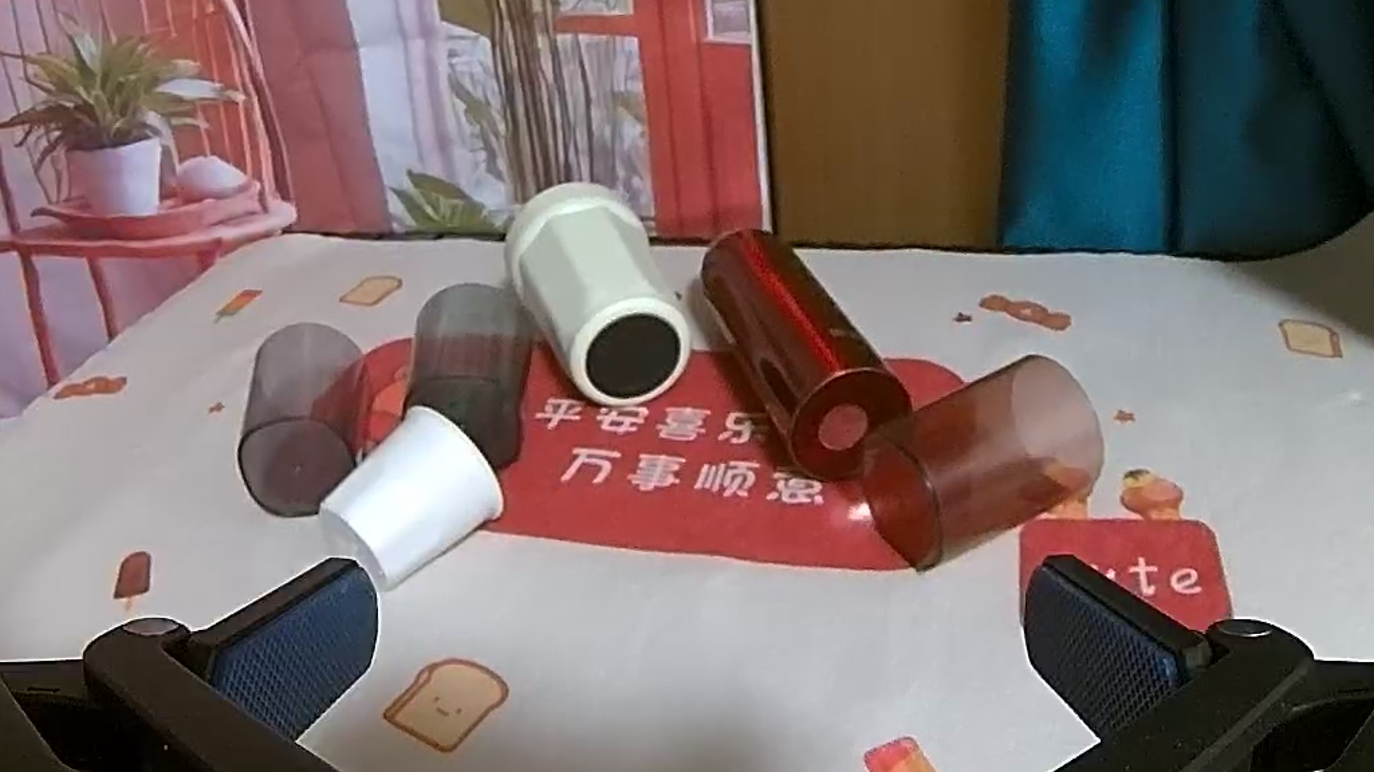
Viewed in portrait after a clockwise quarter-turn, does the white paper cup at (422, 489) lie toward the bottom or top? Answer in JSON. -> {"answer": "top"}
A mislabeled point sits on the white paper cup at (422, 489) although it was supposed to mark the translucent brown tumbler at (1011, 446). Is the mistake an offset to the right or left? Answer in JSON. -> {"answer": "left"}
